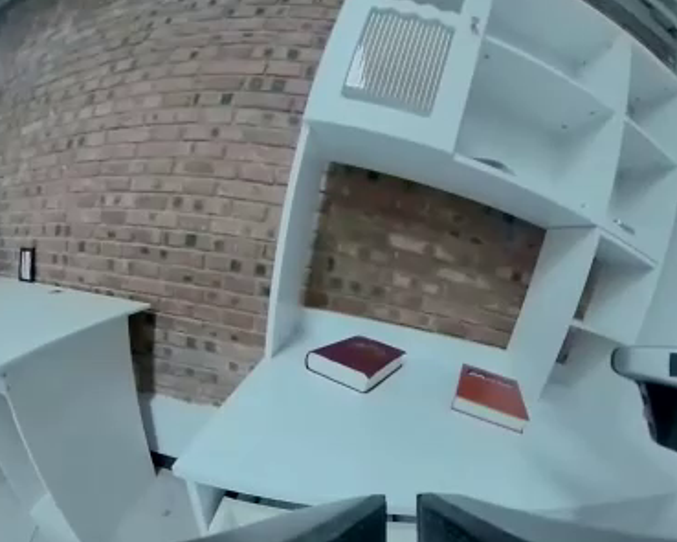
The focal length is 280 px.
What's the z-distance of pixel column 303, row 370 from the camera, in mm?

577 mm

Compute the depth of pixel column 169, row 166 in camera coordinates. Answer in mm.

911 mm

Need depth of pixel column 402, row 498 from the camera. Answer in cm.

25.5 cm

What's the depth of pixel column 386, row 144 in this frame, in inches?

22.9 in

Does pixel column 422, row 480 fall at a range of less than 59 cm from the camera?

yes

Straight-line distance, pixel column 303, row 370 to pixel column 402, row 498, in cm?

36.1 cm

